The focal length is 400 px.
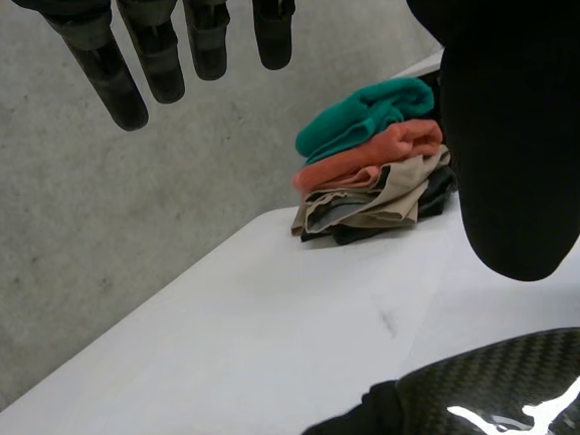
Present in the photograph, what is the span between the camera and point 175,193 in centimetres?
83.3

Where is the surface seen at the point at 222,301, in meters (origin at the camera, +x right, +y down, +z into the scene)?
(-0.104, 0.131, 0.609)

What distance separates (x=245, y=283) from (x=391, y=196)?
0.269m

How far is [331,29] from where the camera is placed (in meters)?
1.427

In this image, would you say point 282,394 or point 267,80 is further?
point 267,80

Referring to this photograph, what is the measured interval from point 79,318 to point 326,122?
523mm

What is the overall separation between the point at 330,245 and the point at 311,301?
162mm

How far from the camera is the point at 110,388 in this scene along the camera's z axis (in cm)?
49.9

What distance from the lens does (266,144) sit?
108.2 centimetres

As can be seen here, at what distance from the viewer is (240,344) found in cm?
47.9

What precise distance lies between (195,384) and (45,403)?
0.831ft

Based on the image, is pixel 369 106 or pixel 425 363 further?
pixel 369 106

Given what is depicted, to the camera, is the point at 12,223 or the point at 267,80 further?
the point at 267,80

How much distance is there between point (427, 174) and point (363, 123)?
0.417 feet

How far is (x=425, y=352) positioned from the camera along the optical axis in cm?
35.6

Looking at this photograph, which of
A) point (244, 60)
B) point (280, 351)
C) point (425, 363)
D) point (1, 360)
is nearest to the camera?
point (425, 363)

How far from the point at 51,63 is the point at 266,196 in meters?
0.564

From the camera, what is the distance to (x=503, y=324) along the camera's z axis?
0.353 meters

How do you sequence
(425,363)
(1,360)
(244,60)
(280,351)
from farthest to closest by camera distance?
(244,60), (1,360), (280,351), (425,363)

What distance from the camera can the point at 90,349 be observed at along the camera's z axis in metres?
0.641

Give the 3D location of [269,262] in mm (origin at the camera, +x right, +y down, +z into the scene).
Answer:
(-35, 79, 687)

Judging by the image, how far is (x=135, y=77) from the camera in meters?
0.785

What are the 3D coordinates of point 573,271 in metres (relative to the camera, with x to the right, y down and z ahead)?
(0.275, 0.053, 0.382)
